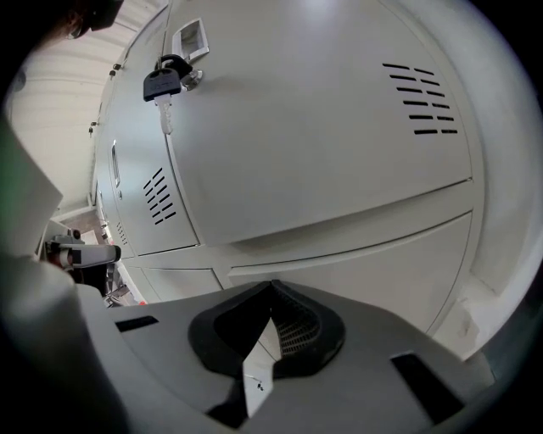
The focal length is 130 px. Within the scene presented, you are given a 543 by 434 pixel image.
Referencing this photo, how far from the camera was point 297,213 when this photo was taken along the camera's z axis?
0.257 feet

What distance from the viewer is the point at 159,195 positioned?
129 mm

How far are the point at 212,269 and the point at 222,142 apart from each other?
0.131 m

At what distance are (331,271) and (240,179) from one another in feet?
0.308

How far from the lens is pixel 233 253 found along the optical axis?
0.389 ft

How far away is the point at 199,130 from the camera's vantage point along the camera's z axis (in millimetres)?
75

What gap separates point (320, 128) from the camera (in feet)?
0.204

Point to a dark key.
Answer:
(162, 86)

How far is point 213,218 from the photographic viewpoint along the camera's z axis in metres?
0.092

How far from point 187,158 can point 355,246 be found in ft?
0.466

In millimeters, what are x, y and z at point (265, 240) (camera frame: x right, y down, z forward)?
(-5, 19, 103)

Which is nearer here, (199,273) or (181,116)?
(181,116)

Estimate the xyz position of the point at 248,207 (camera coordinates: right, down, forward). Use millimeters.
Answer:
(-16, -7, 84)

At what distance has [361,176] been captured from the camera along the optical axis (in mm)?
65

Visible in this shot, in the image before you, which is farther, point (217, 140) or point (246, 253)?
point (246, 253)

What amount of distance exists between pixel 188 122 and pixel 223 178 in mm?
56

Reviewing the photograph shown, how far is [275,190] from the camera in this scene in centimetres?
7.7

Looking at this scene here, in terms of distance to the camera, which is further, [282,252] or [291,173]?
[282,252]
